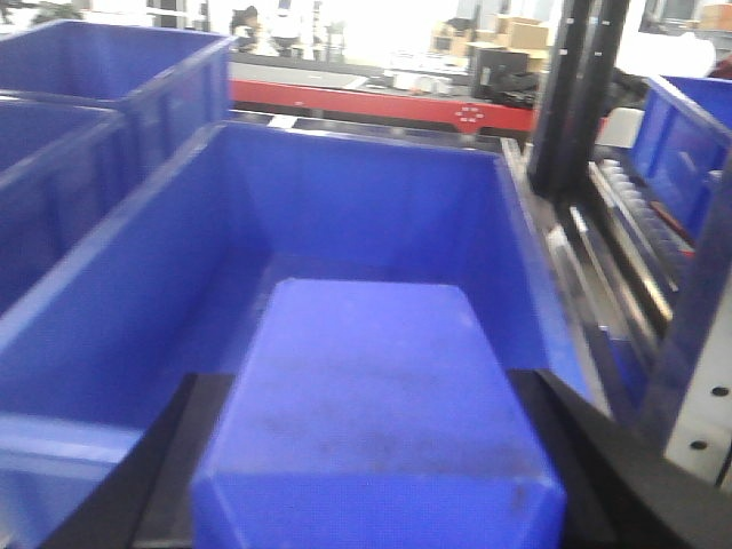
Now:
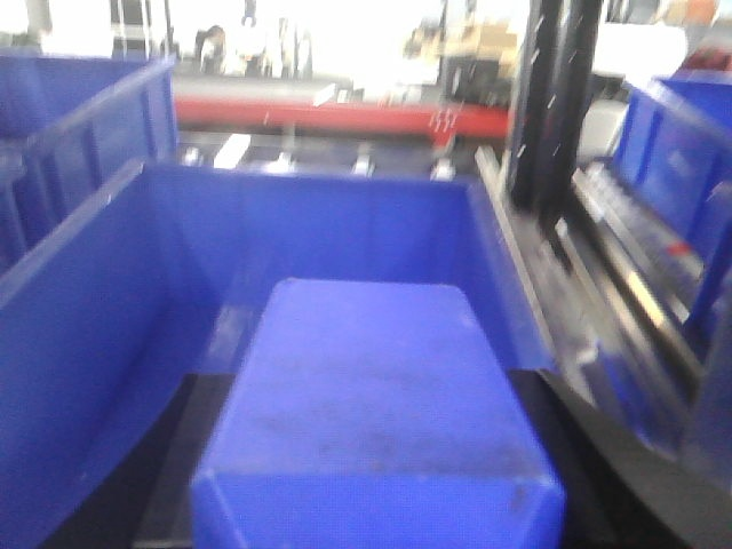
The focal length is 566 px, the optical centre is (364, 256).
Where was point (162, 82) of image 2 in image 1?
[222, 57]
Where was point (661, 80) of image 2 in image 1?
[678, 79]
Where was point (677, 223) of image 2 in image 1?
[679, 215]
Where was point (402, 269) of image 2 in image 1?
[432, 230]
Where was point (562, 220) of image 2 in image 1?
[575, 204]
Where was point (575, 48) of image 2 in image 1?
[600, 48]
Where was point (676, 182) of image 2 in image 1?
[681, 178]
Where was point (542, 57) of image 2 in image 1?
[570, 54]
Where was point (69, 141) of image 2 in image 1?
[151, 102]
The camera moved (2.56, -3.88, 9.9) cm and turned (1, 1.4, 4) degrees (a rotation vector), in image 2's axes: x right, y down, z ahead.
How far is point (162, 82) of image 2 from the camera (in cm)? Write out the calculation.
Match in image 1: (222, 57)
Lens distortion: small
With the camera's turn undone = (222, 57) rotated by (-1, -1.4, -4) degrees = (195, 78)
Shift in x = 195 - 162 = 33 px
Pixels from centre = 195 - 364 = -169 px
Depth = (focal length * move right - pixels from centre * move ahead) / shift = (566 * 2.56 - (-169) * 9.9) / 33 = (1448.96 - (-1673.1)) / 33 = 3122.06 / 33 = 94.6 cm
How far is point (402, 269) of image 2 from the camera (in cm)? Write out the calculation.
Match in image 1: (432, 230)
Lens distortion: small
With the camera's turn undone = (432, 230) rotated by (-1, -1.4, -4) degrees = (416, 236)
Shift in y = 236 - 269 = -33 px
Pixels from centre = 236 - 256 = -20 px
Depth = (focal length * move down - pixels from centre * move ahead) / shift = (566 * (-3.88) - (-20) * 9.9) / (-33) = (-2196.08 - (-198)) / (-33) = -1998.08 / (-33) = 60.5 cm
